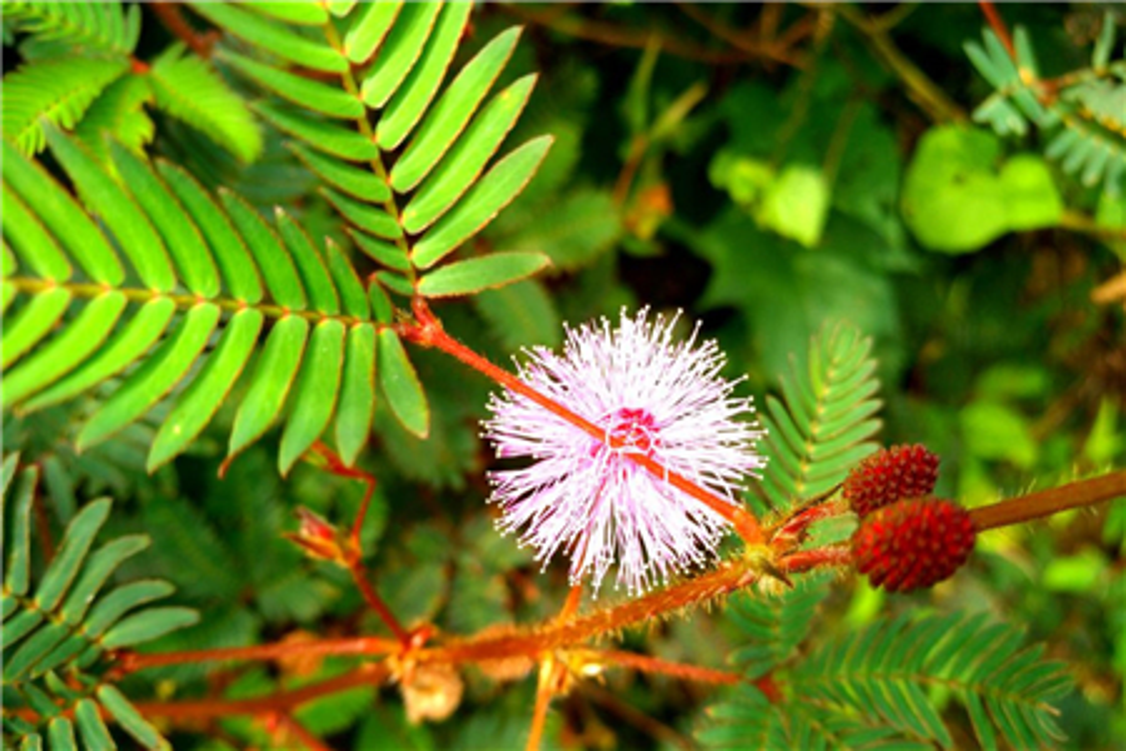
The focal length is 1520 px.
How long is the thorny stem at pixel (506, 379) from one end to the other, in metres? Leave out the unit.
0.030

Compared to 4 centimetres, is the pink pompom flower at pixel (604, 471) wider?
Nope

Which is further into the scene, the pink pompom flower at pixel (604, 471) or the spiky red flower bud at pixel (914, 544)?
pink pompom flower

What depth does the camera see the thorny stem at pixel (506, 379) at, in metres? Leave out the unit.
0.106

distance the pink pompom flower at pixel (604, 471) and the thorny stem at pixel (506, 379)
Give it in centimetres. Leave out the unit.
1.5

